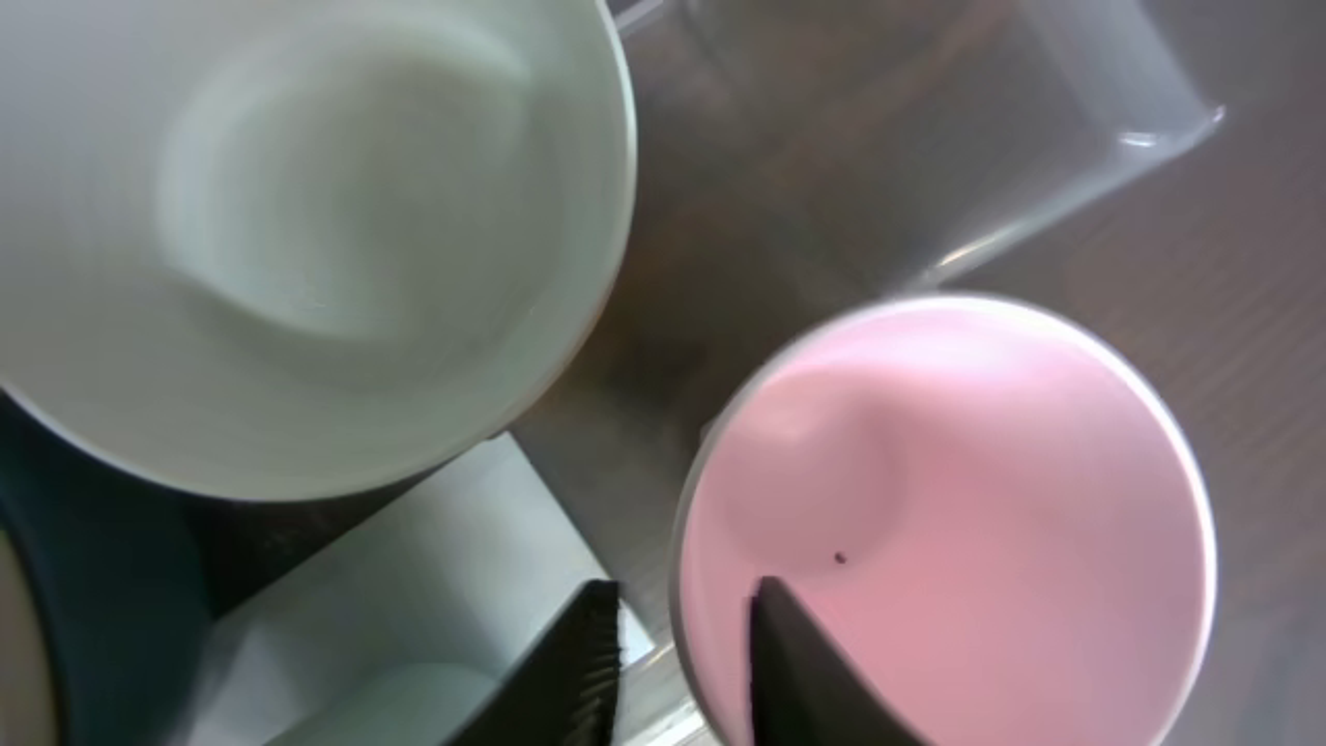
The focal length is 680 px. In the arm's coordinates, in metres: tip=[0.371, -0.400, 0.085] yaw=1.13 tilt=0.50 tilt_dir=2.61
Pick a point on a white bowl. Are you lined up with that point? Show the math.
White bowl: pixel (320, 183)
Where the gripper would land: (646, 513)
Offset right in the picture: about -0.080 m
Offset up in the picture: about 0.082 m
Picture right, in the arm's axes = (cos(yaw), sin(yaw)) = (cos(1.13), sin(1.13)) = (0.427, 0.904)
Picture up, in the arm's axes = (-sin(yaw), cos(yaw)) = (-0.904, 0.427)
Move = offset right * picture right + offset up * picture up = -0.080 * (0.427, 0.904) + 0.082 * (-0.904, 0.427) = (-0.108, -0.037) m
New position = tip + move = (0.371, -0.400) + (-0.108, -0.037) = (0.263, -0.437) m
Length of the move = sqrt((-0.108)^2 + (-0.037)^2) = 0.114 m
Lined up (within 0.02 m)? 0.114 >= 0.02, so no
